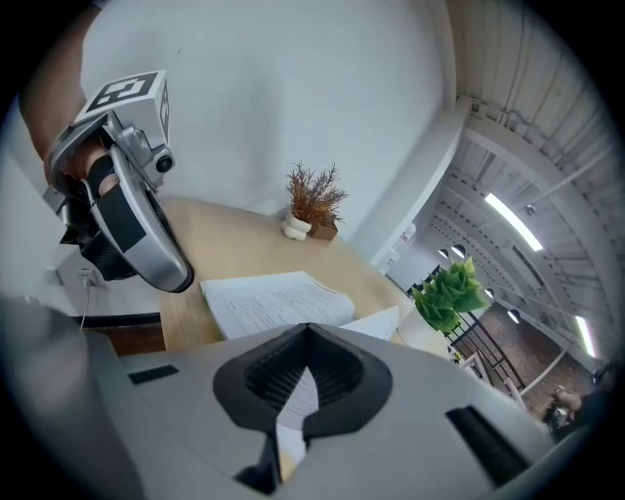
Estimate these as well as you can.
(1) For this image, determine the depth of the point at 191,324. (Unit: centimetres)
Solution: It's 15.0cm away.
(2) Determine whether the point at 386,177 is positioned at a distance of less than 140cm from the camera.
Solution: Yes.
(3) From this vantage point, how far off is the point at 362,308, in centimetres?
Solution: That's 41.5cm.
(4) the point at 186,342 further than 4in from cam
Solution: Yes.
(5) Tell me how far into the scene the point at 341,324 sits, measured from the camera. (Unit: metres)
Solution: Maybe 0.262m.
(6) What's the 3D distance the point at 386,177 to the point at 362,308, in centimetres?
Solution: Estimated: 113.8cm.
